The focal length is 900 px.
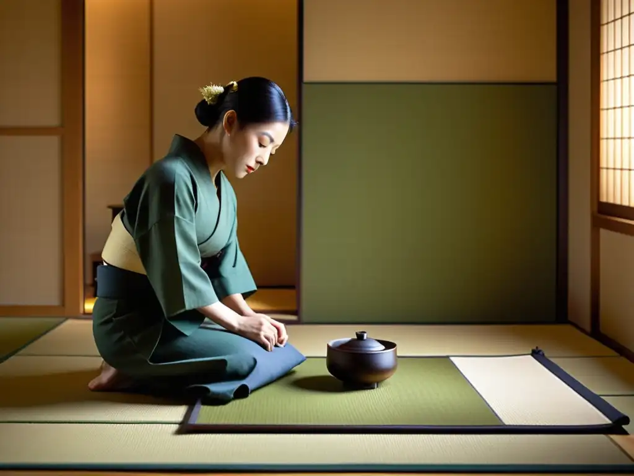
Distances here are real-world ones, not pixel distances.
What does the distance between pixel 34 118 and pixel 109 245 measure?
6.83 ft

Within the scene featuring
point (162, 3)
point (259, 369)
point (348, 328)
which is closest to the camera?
point (259, 369)

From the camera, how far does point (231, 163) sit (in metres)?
3.58

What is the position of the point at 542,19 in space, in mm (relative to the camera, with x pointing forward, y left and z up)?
(5324, -1333, 1290)

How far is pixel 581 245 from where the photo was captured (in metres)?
5.11

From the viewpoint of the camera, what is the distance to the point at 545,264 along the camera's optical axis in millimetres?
5363

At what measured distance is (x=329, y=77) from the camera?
527 cm

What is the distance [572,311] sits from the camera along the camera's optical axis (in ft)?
17.4

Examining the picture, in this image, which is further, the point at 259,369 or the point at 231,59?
the point at 231,59

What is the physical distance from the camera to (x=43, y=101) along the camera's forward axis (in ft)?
17.6

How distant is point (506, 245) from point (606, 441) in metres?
2.44

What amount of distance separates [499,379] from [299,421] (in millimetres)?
1077

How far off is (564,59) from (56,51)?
9.86ft

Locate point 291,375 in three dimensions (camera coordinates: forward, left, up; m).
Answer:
(3.82, 0.11, -0.58)

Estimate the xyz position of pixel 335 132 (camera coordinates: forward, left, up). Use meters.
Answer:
(5.28, -0.11, 0.62)

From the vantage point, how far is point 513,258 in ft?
17.5

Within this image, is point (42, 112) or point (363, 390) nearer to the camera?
point (363, 390)

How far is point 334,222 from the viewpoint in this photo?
5.32m

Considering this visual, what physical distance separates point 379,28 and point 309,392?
2.54 meters

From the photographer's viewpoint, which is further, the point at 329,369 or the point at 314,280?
the point at 314,280

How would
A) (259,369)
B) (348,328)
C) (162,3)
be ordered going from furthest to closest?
(162,3)
(348,328)
(259,369)

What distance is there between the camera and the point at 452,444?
2936 millimetres

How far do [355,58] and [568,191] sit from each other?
1.48m
